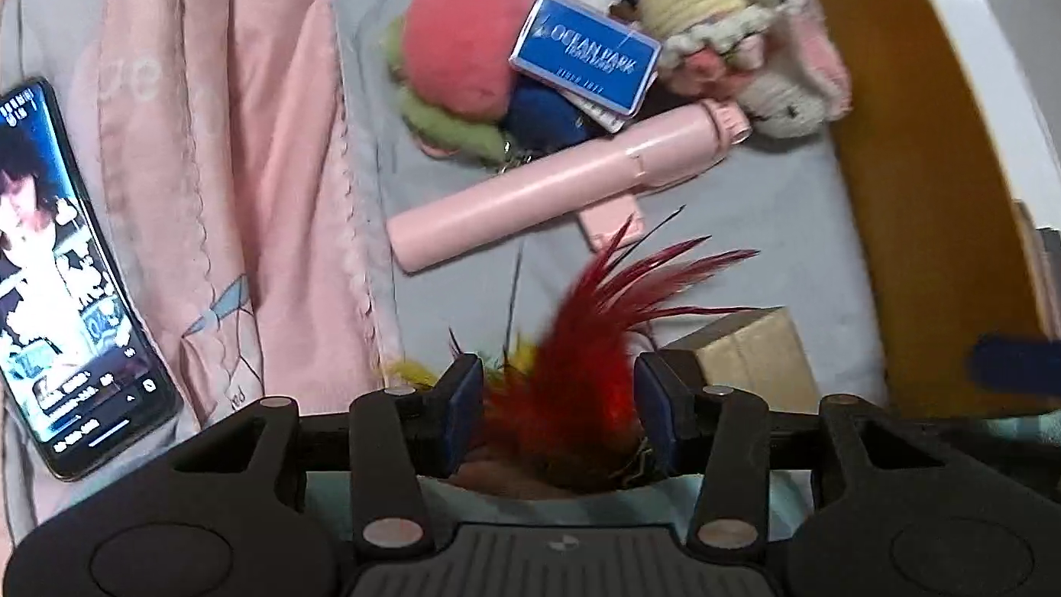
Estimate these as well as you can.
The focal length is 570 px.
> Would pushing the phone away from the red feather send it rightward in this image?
No
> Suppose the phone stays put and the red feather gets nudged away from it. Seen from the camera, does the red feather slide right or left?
Right
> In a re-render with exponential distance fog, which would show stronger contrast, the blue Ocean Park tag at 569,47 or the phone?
The phone
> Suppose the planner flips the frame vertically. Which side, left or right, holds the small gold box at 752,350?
Right
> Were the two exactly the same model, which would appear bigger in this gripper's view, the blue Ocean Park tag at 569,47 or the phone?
The phone
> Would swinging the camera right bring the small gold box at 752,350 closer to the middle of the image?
Yes
